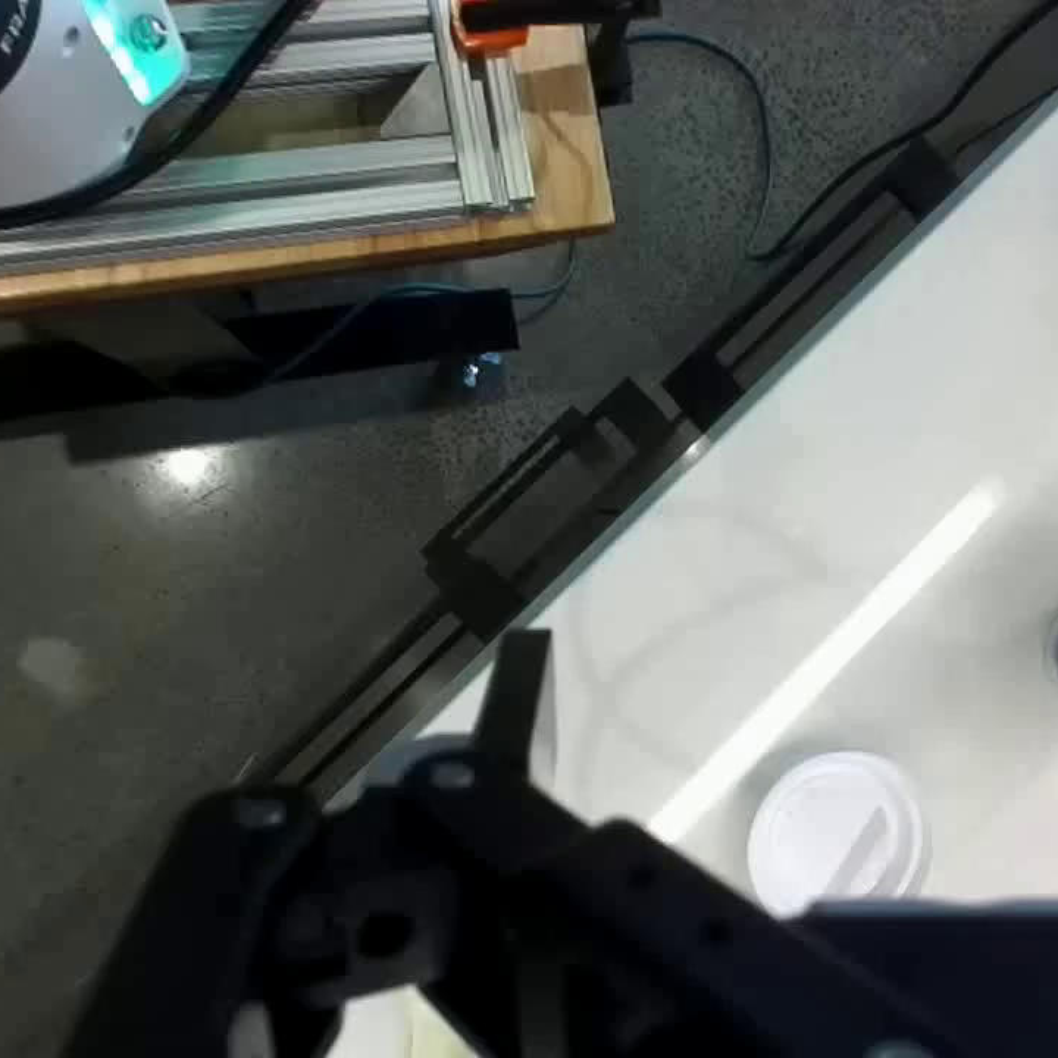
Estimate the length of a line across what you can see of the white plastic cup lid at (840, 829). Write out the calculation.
Actual span ≈ 8.8 cm
Endpoints: (748, 844), (922, 816)
Span in the image = √((922 − 748)² + (844 − 816)²) = 176 px
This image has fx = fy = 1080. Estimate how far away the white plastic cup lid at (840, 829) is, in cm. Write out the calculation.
Distance from the camera = focal length × actual span / span in the image = 1080 × 8.8 / 176 = 54.0 cm
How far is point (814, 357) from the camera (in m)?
0.511
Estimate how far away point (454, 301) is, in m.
1.249
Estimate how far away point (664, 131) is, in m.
1.370
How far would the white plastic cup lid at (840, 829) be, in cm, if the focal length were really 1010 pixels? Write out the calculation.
Distance from the camera = focal length × actual span / span in the image = 1010 × 8.8 / 176 = 50.5 cm
